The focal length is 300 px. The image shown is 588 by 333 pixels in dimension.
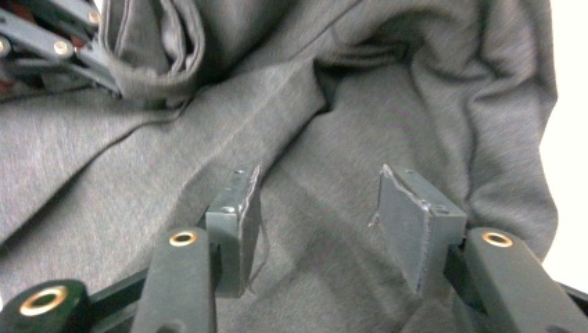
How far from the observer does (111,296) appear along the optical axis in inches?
2.44

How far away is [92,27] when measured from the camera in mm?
152

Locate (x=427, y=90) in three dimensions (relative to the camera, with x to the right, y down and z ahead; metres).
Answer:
(0.067, -0.038, 0.151)

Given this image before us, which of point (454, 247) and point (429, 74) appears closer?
point (454, 247)

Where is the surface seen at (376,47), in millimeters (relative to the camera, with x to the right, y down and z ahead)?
(43, -62, 157)

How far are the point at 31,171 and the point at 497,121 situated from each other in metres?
0.21

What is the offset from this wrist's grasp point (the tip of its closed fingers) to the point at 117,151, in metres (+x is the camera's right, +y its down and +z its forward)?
(-0.099, -0.014, 0.042)

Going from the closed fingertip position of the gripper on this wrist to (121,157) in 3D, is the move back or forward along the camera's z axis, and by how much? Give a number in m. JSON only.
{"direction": "forward", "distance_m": 0.040}

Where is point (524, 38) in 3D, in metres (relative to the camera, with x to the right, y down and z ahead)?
(0.099, -0.055, 0.129)

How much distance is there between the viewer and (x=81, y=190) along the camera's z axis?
0.15 meters

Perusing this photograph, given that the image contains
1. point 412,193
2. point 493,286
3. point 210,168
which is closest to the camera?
point 493,286

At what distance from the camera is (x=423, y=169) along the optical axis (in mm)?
129

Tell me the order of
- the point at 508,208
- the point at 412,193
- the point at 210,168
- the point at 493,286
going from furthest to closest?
the point at 210,168 → the point at 508,208 → the point at 412,193 → the point at 493,286

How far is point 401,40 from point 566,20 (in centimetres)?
7.4

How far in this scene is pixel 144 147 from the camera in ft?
0.50

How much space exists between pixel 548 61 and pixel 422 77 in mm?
51

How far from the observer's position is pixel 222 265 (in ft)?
0.24

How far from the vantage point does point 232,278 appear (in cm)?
7.2

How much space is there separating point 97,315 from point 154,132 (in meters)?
0.11

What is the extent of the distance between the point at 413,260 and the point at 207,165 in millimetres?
93

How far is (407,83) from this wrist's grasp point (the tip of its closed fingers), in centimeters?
8.7

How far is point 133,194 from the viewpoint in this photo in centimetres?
14.3

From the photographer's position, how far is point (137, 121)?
0.519 feet

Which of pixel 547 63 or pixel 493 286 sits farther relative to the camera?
pixel 547 63

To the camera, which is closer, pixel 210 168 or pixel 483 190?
pixel 483 190

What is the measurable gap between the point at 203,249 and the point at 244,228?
11 mm

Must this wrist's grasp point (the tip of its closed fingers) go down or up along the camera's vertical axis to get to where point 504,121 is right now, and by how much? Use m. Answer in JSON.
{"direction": "up", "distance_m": 0.025}
